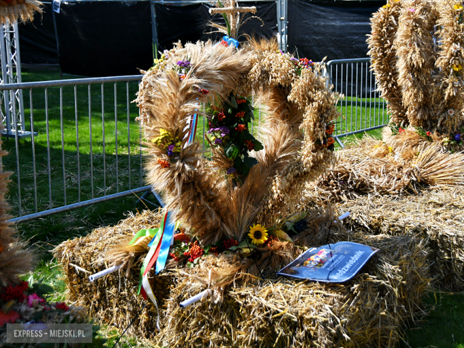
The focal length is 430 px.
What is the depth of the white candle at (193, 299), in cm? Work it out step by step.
Opposite edges: (179, 306), (211, 290)
Actual size ≈ 20.9 cm
Apparent size = sqrt((211 - 179)^2 + (306 - 290)^2) = 36 px
Distance from the camera = focal length * actual size / apparent size = 430 * 20.9 / 36 = 249.6 cm
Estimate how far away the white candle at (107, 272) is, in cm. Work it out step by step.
Opposite edges: (88, 280), (122, 264)
Actual size ≈ 25.3 cm
Apparent size = sqrt((122 - 88)^2 + (280 - 264)^2) = 38 px
Distance from the camera = focal length * actual size / apparent size = 430 * 25.3 / 38 = 286.3 cm
